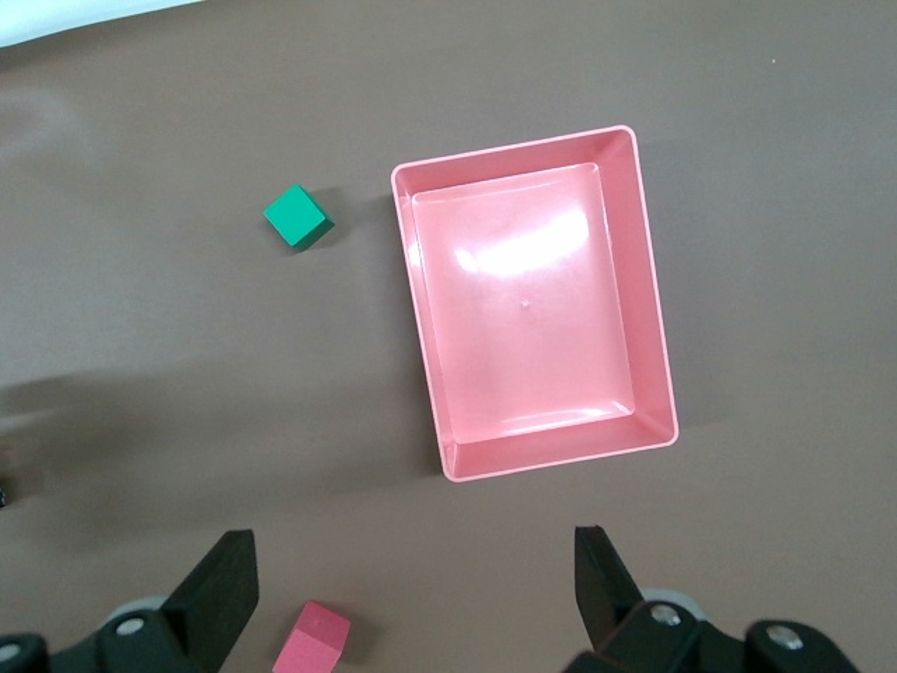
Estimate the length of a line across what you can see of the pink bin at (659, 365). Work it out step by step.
Real size ≈ 32.7 cm
Edges: (511, 146), (566, 462)
Size in pixels = √((566 - 511)² + (462 - 146)²) = 321 px
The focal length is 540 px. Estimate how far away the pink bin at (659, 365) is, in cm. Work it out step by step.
Depth = focal length × real size / size in pixels = 540 × 32.7 / 321 = 55.0 cm
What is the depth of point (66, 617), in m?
0.673
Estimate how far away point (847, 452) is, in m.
0.644
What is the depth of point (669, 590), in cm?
66.0
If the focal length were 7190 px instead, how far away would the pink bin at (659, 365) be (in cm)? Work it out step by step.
Depth = focal length × real size / size in pixels = 7190 × 32.7 / 321 = 732.4 cm
